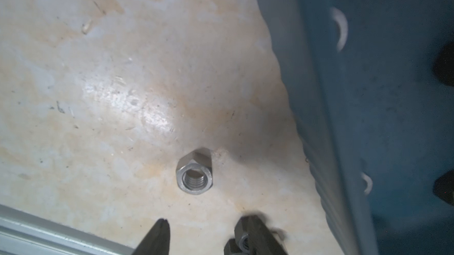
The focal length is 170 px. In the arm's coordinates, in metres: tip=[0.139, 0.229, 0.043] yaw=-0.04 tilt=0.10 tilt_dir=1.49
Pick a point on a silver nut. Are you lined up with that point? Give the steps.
Silver nut: pixel (193, 171)
Going straight down, the gripper lands at: (210, 187)
Offset right in the picture ≈ -0.012 m
Offset up in the picture ≈ 0.007 m
Picture right, in the arm's axes = (cos(yaw), sin(yaw)) = (cos(-0.04), sin(-0.04)) = (0.999, -0.040)
Picture up, in the arm's axes = (-sin(yaw), cos(yaw)) = (0.040, 0.999)
Move = offset right × picture right + offset up × picture up = -0.012 × (0.999, -0.040) + 0.007 × (0.040, 0.999) = (-0.012, 0.007) m
Target = tip + move = (0.139, 0.229) + (-0.012, 0.007) = (0.127, 0.236) m
Distance to move = √((-0.012)² + 0.007²) = 0.014 m
Lined up (within 0.02 m)? 0.014 < 0.02, so yes
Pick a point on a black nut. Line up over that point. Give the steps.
Black nut: pixel (241, 227)
Going straight down, the gripper lands at: (210, 187)
Offset right in the picture ≈ 0.025 m
Offset up in the picture ≈ -0.042 m
Picture right, in the arm's axes = (cos(yaw), sin(yaw)) = (cos(-0.04), sin(-0.04)) = (0.999, -0.040)
Picture up, in the arm's axes = (-sin(yaw), cos(yaw)) = (0.040, 0.999)
Move = offset right × picture right + offset up × picture up = 0.025 × (0.999, -0.040) + (-0.042) × (0.040, 0.999) = (0.023, -0.043) m
Target = tip + move = (0.139, 0.229) + (0.023, -0.043) = (0.162, 0.186) m
Distance to move = √(0.023² + (-0.043)²) = 0.049 m
Lined up already (within 0.02 m)? 0.049 ≥ 0.02, so no
